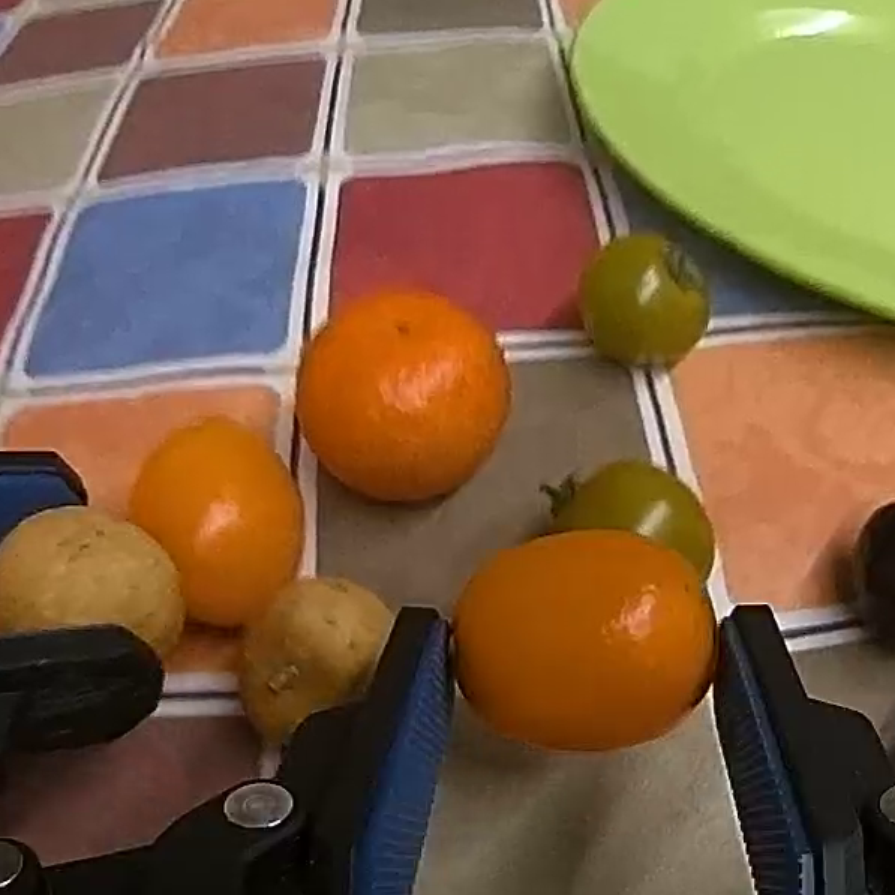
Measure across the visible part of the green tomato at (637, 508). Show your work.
Actual span ≈ 2.7 cm
Opposite edges: (560, 484), (712, 531)
Span in pixels = sqrt((712 - 560)^2 + (531 - 484)^2) = 159 px
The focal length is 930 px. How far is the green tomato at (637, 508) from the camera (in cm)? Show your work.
Depth = focal length * actual span / span in pixels = 930 * 2.7 / 159 = 15.8 cm
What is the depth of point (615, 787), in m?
0.139
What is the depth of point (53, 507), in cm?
12.2
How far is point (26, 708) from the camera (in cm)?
8.9
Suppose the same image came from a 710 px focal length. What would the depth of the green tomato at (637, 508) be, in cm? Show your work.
Depth = focal length * actual span / span in pixels = 710 * 2.7 / 159 = 12.1 cm
